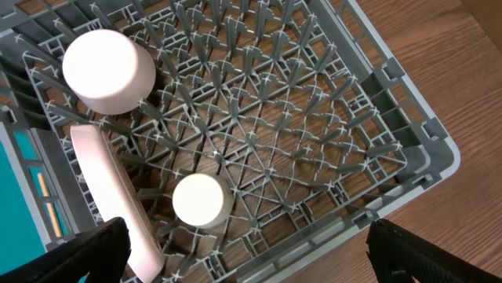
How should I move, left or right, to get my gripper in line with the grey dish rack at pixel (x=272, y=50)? right
